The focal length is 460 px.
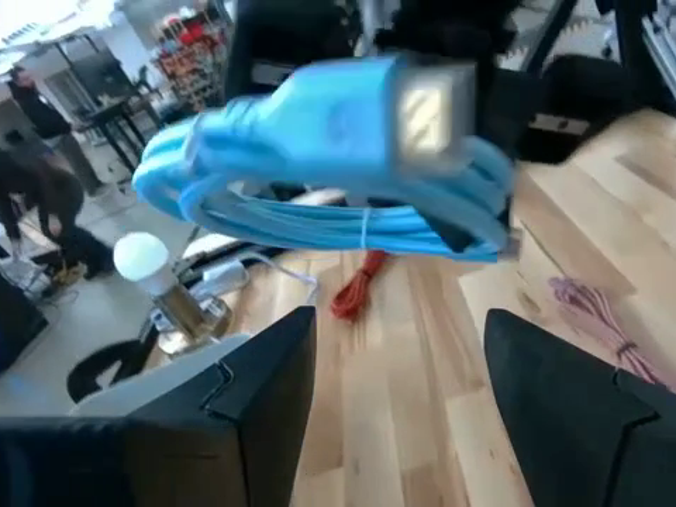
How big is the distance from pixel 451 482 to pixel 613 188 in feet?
1.211

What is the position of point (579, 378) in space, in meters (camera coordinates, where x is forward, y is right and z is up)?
(0.069, 0.038, -0.020)

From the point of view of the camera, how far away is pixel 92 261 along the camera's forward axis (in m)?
4.240

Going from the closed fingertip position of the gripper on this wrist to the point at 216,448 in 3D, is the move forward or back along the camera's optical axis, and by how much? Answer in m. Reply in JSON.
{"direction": "back", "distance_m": 0.057}

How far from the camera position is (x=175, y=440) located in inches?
1.70

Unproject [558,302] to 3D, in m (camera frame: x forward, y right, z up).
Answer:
(0.389, 0.194, -0.043)

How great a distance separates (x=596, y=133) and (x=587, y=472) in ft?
0.710

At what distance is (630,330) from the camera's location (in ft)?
1.101

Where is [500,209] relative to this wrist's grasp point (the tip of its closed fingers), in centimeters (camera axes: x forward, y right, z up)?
(3.4, 3.5, 3.4)

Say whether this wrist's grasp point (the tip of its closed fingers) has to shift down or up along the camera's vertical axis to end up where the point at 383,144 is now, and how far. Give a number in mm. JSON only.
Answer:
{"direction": "up", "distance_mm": 47}

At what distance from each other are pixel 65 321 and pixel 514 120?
3.771 meters

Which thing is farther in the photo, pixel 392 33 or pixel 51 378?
pixel 51 378

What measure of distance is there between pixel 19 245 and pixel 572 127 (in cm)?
469.2

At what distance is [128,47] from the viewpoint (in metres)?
4.804

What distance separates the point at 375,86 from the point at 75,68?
220.12 inches

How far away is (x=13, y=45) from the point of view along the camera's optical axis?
444.5 cm

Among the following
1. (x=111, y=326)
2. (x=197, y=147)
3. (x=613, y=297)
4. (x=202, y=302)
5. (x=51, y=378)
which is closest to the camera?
(x=197, y=147)

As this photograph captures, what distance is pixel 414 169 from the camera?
0.120 m

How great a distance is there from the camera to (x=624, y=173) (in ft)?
1.629

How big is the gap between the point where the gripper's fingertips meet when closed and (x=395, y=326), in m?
0.358

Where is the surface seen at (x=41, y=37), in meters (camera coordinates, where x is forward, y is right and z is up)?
(4.513, -2.833, 2.071)

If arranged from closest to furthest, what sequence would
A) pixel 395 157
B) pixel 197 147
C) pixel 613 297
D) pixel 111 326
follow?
1. pixel 395 157
2. pixel 197 147
3. pixel 613 297
4. pixel 111 326

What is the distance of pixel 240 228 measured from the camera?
16.4 cm

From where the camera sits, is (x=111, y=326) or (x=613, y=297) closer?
(x=613, y=297)

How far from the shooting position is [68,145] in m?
4.846

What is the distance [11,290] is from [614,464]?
390.7 centimetres

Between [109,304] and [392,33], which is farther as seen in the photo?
[109,304]
